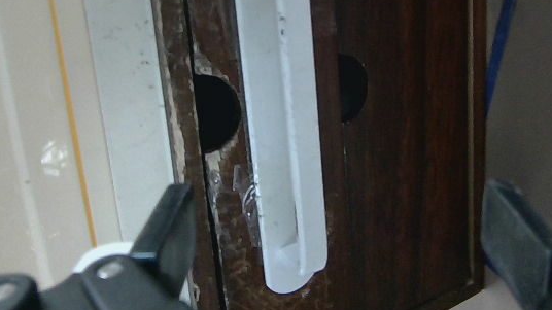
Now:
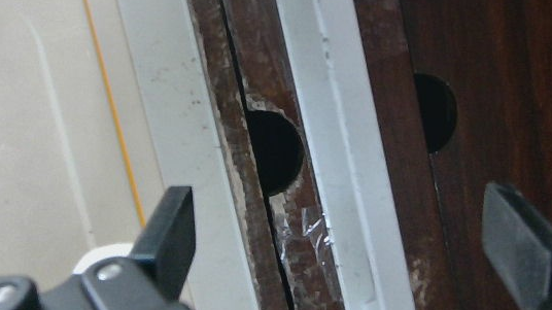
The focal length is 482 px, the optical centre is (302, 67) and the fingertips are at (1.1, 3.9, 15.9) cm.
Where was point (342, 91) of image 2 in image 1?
[291, 65]
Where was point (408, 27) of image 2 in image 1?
[338, 12]
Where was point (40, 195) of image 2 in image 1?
out of view
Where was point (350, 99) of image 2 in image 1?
[297, 72]
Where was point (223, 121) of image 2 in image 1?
[172, 82]
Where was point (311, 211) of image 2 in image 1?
[242, 168]
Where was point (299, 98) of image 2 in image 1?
[243, 67]
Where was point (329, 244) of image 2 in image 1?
[254, 197]
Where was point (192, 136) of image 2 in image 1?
[138, 94]
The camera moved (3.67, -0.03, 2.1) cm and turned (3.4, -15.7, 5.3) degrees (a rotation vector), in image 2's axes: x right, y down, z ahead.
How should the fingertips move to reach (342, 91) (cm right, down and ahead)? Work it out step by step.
In image 1: (291, 65)
Lens distortion: small
With the camera's turn undone = (291, 65) rotated by (-3.4, 15.7, -5.3) degrees = (427, 89)
Parallax in x = 427 − 342 = 85 px
Pixels from centre = 427 − 302 = 125 px
Depth = (focal length × move right − pixels from centre × move ahead) / parallax = (482 × 3.67 − 125 × 2.1) / 85 = (1768.94 − 262.5) / 85 = 1506.44 / 85 = 17.7 cm
Right of the camera = (x − centre x) × depth / focal length = (342 − 302) × 17.7 / 482 = 1.5 cm
Down from the camera = (y − centre y) × depth / focal length = (91 − 67) × 17.7 / 482 = 0.9 cm
From the fingertips = (right, down, depth) − fingertips = (1.5, 0.9, 17.7) − (1.1, 3.9, 15.9) = (0.4, -3.0, 1.8) cm
If I closed now, would that point be between the fingertips? no
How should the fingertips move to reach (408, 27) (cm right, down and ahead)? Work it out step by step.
In image 1: (338, 12)
Lens distortion: small
With the camera's turn undone = (338, 12) rotated by (-3.4, 15.7, -5.3) degrees = (472, 29)
Parallax in x = 472 − 408 = 64 px
Pixels from centre = 472 − 302 = 170 px
Depth = (focal length × move right − pixels from centre × move ahead) / parallax = (482 × 3.67 − 170 × 2.1) / 64 = (1768.94 − 357) / 64 = 1411.94 / 64 = 22.1 cm
Right of the camera = (x − centre x) × depth / focal length = (408 − 302) × 22.1 / 482 = 4.9 cm
Down from the camera = (y − centre y) × depth / focal length = (27 − 67) × 22.1 / 482 = -1.8 cm
From the fingertips = (right, down, depth) − fingertips = (4.9, -1.8, 22.1) − (1.1, 3.9, 15.9) = (3.8, -5.7, 6.2) cm
If I closed now, would that point be between the fingertips? no
